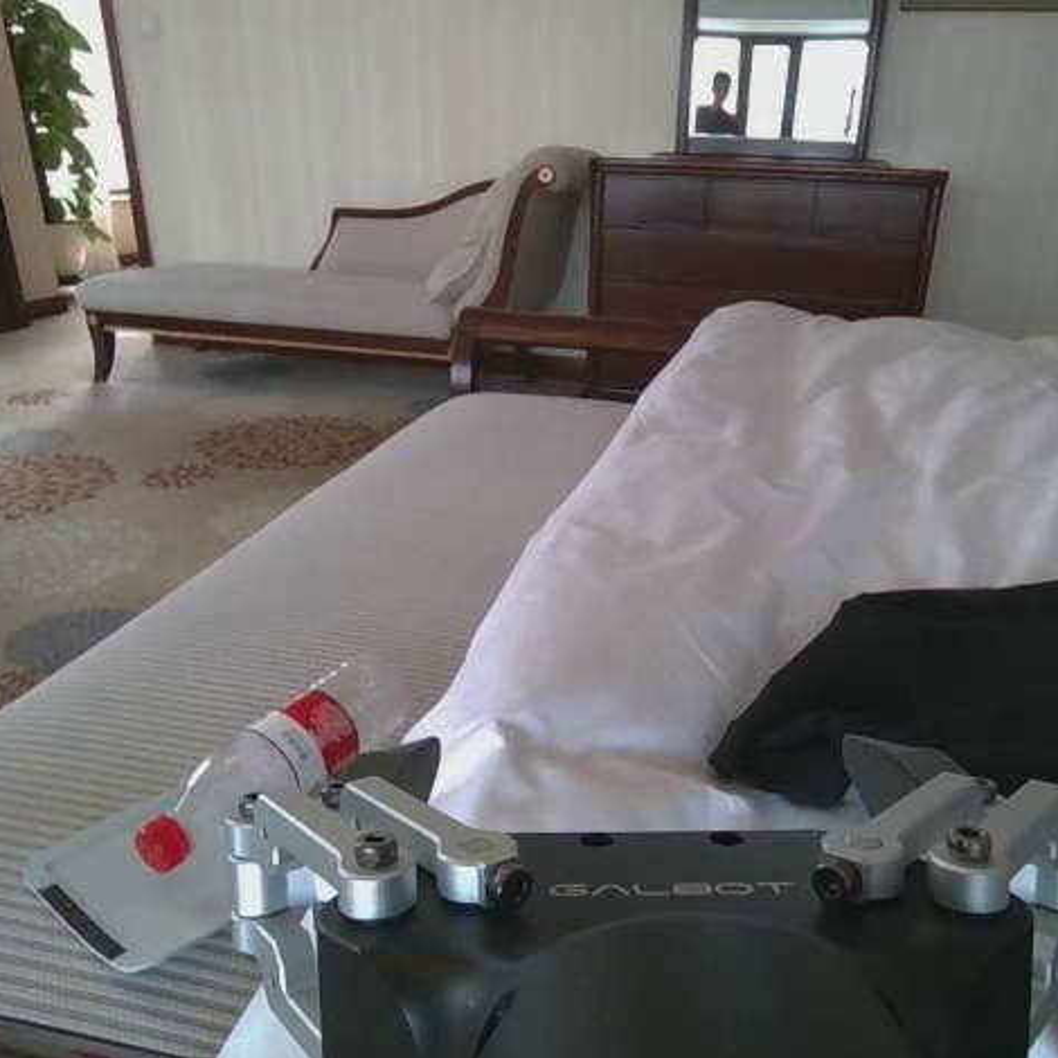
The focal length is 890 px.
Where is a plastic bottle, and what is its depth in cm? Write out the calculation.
Position in the image: (305, 743)
Endpoints: (138, 854), (396, 682)
Span in pixels = √((396 - 138)² + (854 - 682)²) = 310 px
Real span ≈ 21.3 cm
Depth = focal length × real span / span in pixels = 890 × 21.3 / 310 = 61.2 cm
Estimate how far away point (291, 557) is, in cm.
102.1
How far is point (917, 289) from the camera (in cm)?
294.1
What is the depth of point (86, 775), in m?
0.655
